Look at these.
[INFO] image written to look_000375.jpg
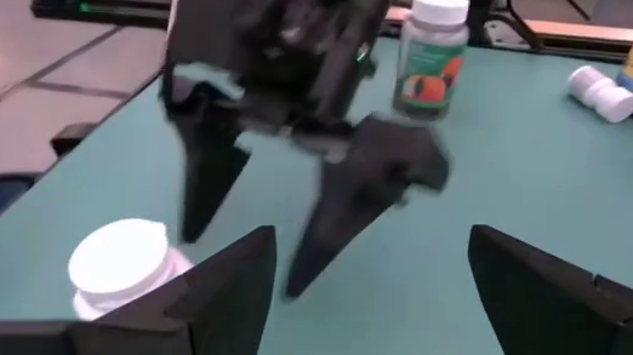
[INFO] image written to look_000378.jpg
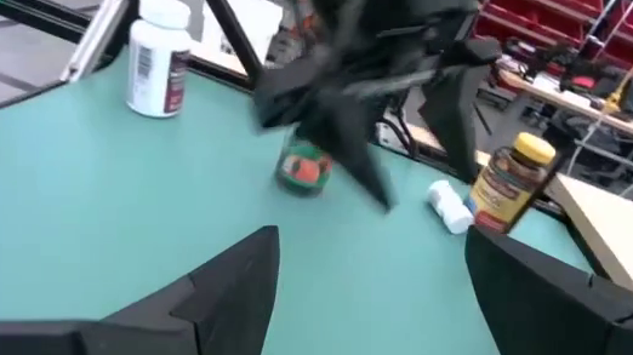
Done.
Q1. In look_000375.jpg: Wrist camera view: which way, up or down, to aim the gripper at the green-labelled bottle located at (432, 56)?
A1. up

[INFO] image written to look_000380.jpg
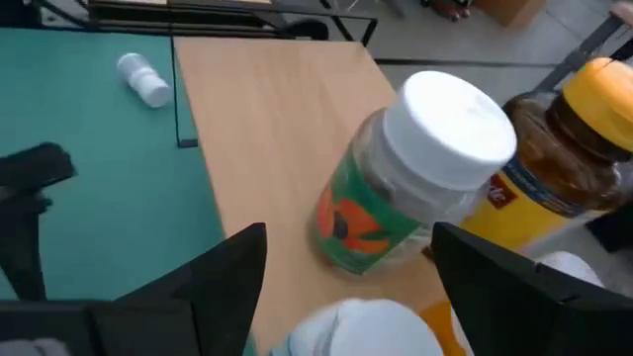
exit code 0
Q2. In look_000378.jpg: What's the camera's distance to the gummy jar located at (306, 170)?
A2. 42.3 cm

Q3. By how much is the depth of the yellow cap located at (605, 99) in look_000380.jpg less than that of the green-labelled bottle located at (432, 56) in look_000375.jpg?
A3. 22.6 cm

